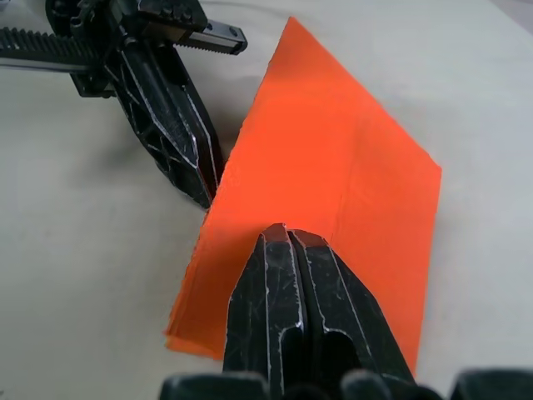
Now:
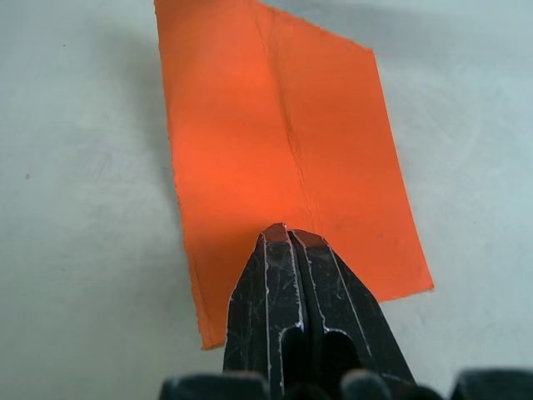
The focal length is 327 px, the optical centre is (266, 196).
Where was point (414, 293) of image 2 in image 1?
hidden
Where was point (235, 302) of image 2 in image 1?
on the gripper
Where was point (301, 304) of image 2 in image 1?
on the gripper
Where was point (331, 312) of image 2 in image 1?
on the gripper
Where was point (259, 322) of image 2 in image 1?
on the gripper
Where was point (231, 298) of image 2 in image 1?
on the gripper
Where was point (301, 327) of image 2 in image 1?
on the gripper
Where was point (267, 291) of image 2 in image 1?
on the gripper
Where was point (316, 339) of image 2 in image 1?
on the gripper
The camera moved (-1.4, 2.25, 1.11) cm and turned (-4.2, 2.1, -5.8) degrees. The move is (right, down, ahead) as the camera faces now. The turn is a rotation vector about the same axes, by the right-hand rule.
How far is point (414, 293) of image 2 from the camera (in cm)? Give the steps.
Same point in image 1: hidden, so can't triangulate
Depth by eye ~ 11.4 cm
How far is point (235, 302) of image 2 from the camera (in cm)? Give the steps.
Same point in image 1: it moves with the camera, so can't triangulate
Depth by eye ~ 6.7 cm
